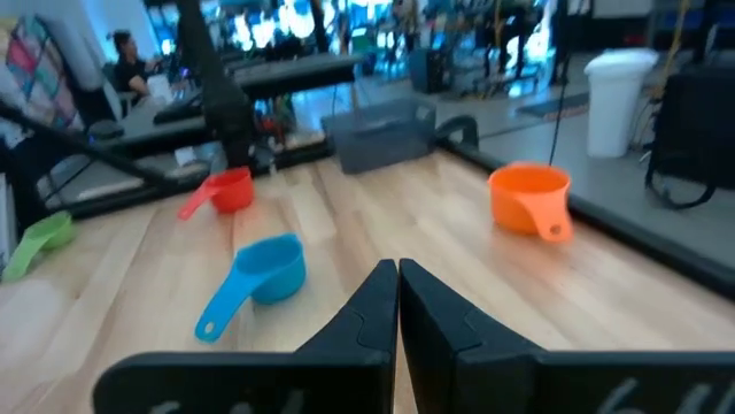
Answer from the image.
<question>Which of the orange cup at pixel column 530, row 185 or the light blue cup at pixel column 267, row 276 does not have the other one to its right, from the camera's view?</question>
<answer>the orange cup</answer>
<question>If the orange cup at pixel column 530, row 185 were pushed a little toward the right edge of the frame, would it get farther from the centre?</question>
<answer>yes</answer>
